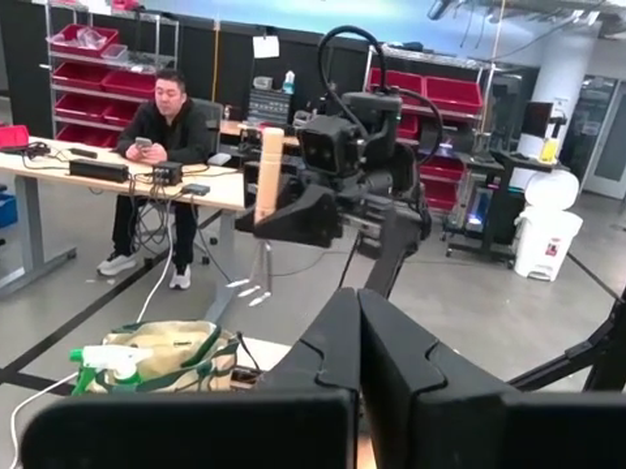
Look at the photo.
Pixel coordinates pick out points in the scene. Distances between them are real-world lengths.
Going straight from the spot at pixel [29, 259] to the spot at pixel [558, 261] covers 13 feet.
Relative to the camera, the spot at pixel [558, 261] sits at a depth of 12 feet.
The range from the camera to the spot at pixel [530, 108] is 12 feet.
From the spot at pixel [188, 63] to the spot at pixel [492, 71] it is 11 feet.
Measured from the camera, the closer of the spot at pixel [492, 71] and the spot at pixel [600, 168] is the spot at pixel [492, 71].
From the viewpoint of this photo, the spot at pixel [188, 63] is 16 feet away.
